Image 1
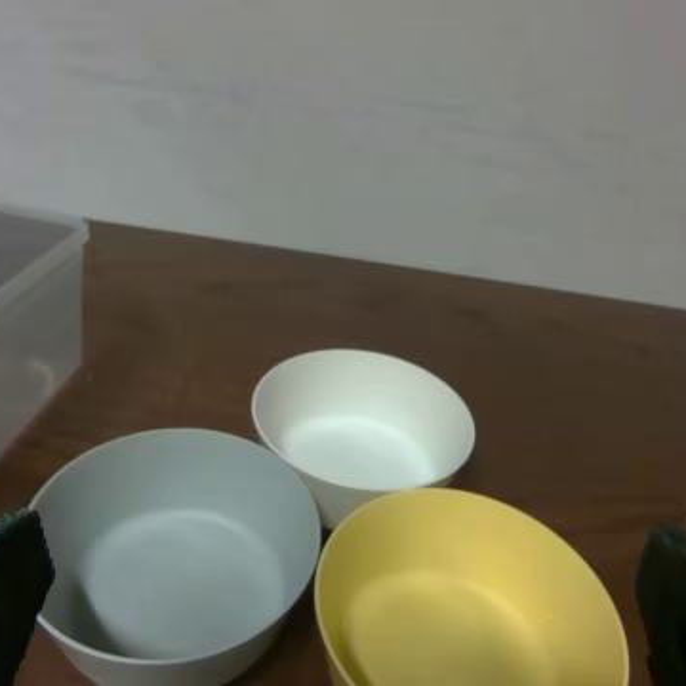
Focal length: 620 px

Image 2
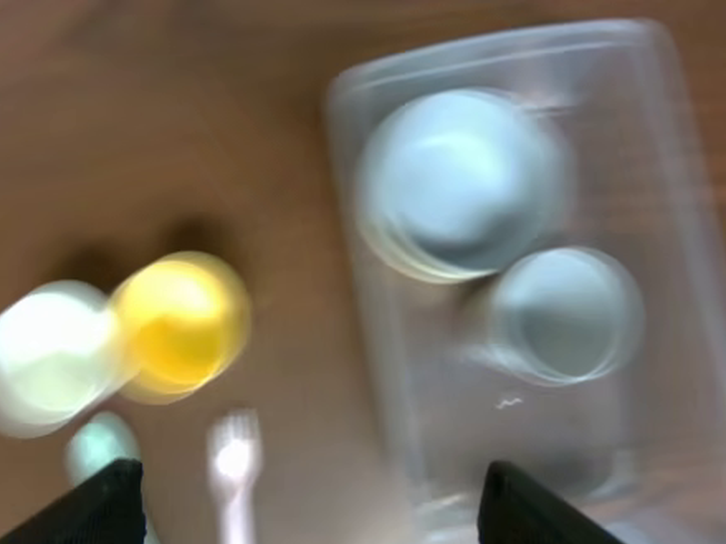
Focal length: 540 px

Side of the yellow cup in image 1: right.
